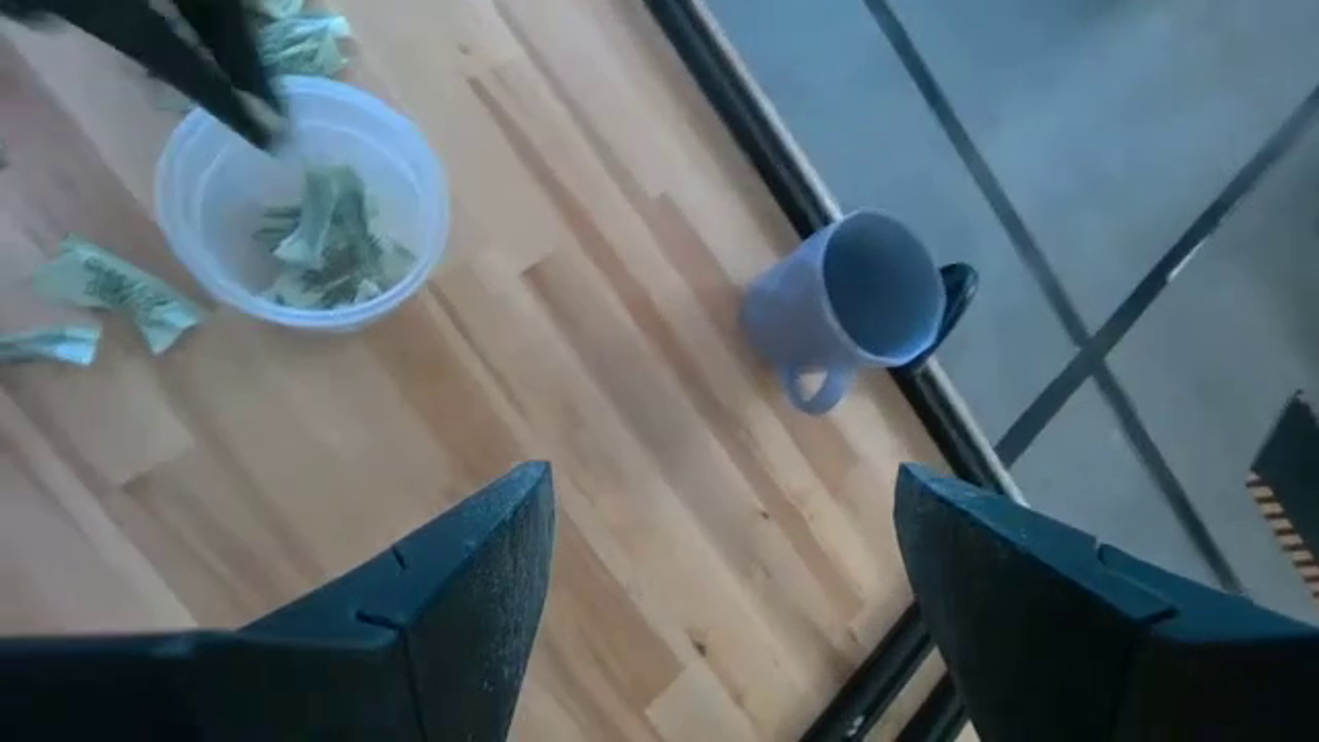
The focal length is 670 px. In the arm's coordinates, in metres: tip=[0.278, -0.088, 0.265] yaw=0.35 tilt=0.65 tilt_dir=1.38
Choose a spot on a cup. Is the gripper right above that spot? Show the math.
Cup: pixel (876, 316)
Going straight down, the gripper lands at: (503, 496)
Gap right in the picture ≈ 0.210 m
Gap up in the picture ≈ 0.109 m
Picture right, in the arm's axes = (cos(yaw), sin(yaw)) = (cos(0.35), sin(0.35)) = (0.939, 0.343)
Picture up, in the arm's axes = (-sin(yaw), cos(yaw)) = (-0.343, 0.939)
Move = gap right * picture right + gap up * picture up = 0.210 * (0.939, 0.343) + 0.109 * (-0.343, 0.939) = (0.160, 0.174) m
New position = tip + move = (0.278, -0.088) + (0.160, 0.174) = (0.438, 0.086) m
Distance to move = sqrt(0.160^2 + 0.174^2) = 0.236 m
Lined up (within 0.02 m)? 0.236 >= 0.02, so no
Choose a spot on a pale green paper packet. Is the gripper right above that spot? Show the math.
Pale green paper packet: pixel (89, 279)
Going straight down, the gripper lands at: (503, 496)
Gap right in the picture ≈ -0.193 m
Gap up in the picture ≈ 0.095 m
Picture right, in the arm's axes = (cos(yaw), sin(yaw)) = (cos(0.35), sin(0.35)) = (0.939, 0.343)
Picture up, in the arm's axes = (-sin(yaw), cos(yaw)) = (-0.343, 0.939)
Move = gap right * picture right + gap up * picture up = -0.193 * (0.939, 0.343) + 0.095 * (-0.343, 0.939) = (-0.214, 0.023) m
New position = tip + move = (0.278, -0.088) + (-0.214, 0.023) = (0.064, -0.065) m
Distance to move = sqrt((-0.214)^2 + 0.023^2) = 0.215 m
Lined up (within 0.02 m)? 0.215 >= 0.02, so no
